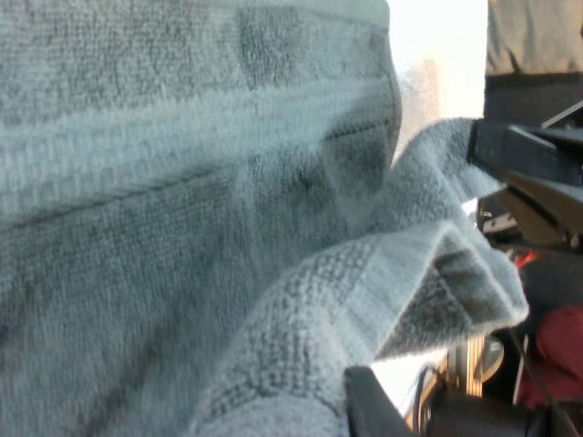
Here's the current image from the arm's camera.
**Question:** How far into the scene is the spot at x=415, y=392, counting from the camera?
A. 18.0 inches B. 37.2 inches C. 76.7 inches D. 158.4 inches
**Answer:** A

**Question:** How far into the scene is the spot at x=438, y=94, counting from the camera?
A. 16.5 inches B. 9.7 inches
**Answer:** A

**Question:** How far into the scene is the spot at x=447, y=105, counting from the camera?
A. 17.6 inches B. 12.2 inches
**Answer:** A

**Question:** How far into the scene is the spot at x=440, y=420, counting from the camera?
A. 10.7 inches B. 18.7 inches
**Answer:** B

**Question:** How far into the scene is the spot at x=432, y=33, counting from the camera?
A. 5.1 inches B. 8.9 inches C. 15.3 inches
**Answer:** C

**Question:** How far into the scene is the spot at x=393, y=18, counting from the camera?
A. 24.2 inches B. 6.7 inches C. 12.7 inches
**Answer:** C

